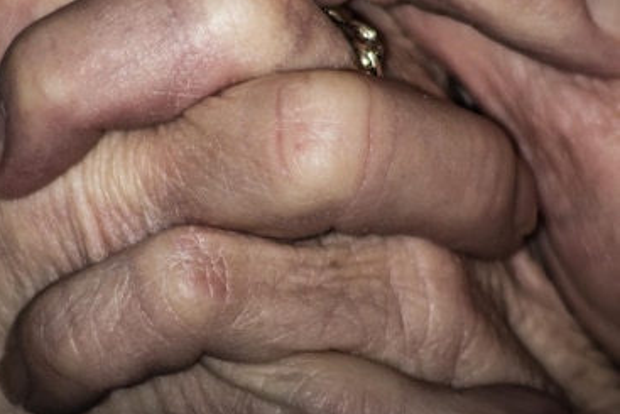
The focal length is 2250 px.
How far from the camera would you say the gold ring @ (360, 39) is? Answer: about 0.291 m
Distance, the surface at (597, 144) to the gold ring @ (360, 39)? Answer: about 0.034 m
What's the camera's distance to the surface at (462, 185)? Answer: about 0.280 m
Camera distance of the surface at (603, 141)? Answer: about 0.292 m
Let me know the depth of the surface at (597, 144). Answer: about 0.293 m
How far back from the lens is the surface at (480, 386)? Answer: about 0.291 m
Between the surface at (462, 185) and the surface at (603, 141), what's the distance? Answer: about 0.024 m
